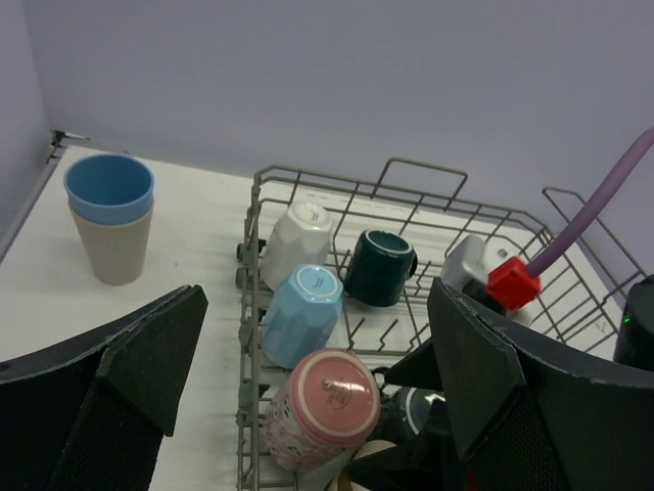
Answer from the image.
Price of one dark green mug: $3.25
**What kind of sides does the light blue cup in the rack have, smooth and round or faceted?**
faceted

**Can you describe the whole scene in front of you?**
A metal wire dish rack stands on a white surface against a plain wall, with several cups and mugs turned upside down in it. To the left of the rack, a blue cup is stacked in a beige one. My dark gripper fingers show at the bottom, and a purple rod with a red block reaches in from the right.

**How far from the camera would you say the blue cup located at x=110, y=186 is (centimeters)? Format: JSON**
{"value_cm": 45.9}

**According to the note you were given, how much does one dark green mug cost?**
One dark green mug costs $3.25.

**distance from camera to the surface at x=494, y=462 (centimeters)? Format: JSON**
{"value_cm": 9.1}

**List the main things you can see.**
wire rack, cups, mugs, purple rod, red block

